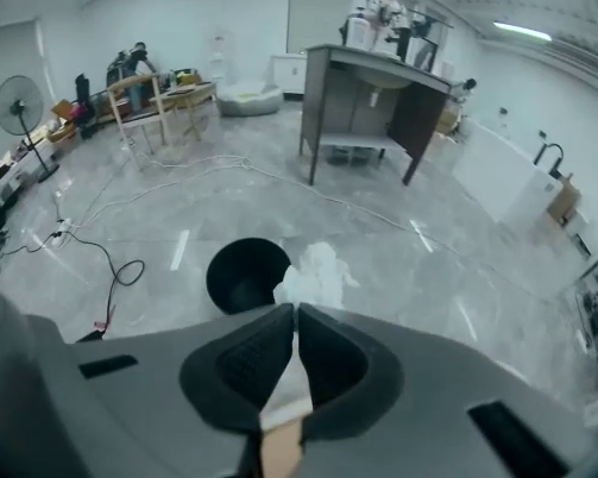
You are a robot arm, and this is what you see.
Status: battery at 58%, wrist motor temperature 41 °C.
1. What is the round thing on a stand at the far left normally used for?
It is a fan, used to blow air and keep people cool.
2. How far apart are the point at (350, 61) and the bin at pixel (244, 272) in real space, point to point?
Roughly 95.4cm.
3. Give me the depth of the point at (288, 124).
Roughly 174.7cm.
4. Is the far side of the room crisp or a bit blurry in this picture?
A bit blurry.
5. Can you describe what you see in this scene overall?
This is a wide-angle view of a room with white walls and a shiny grey floor, seen past a gripper that fills the bottom of the picture. A black round container lies on the floor next to some crumpled white material, with cables running across the floor. Further back there are a wooden chair, tables with clutter on them, a standing fan and a dark cabinet-like stand with an open front.
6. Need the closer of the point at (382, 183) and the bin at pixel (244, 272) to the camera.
The bin at pixel (244, 272).
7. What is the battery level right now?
58%.
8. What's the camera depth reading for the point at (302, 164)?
Roughly 120.2cm.
